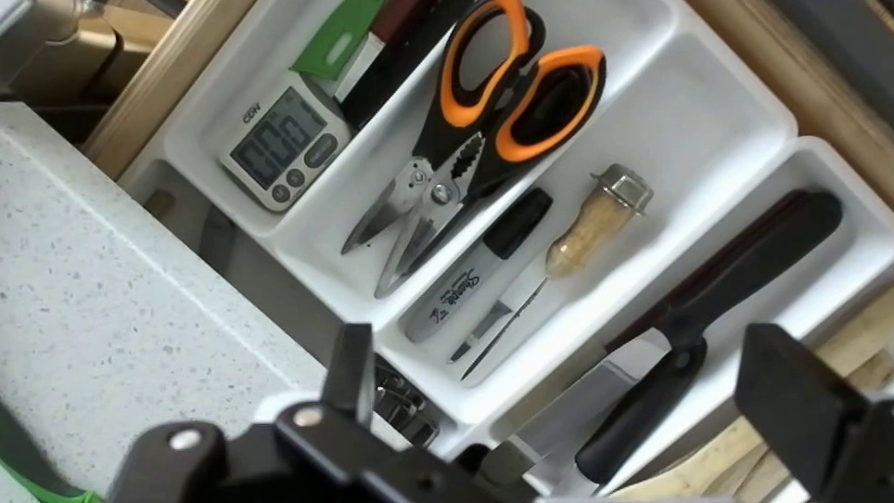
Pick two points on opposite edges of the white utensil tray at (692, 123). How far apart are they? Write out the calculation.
Physical span ≈ 28.1 cm
Edge pixels: (441, 417), (742, 63)
Apparent span = √((742 - 441)² + (417 - 63)²) = 465 px
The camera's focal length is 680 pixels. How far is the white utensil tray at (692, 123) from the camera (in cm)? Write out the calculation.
Depth = focal length × physical span / apparent span = 680 × 28.1 / 465 = 41.1 cm
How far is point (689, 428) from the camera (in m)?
0.445
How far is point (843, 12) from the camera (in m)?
0.316
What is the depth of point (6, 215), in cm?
33.2
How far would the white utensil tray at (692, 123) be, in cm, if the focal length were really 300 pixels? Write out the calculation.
Depth = focal length × physical span / apparent span = 300 × 28.1 / 465 = 18.1 cm
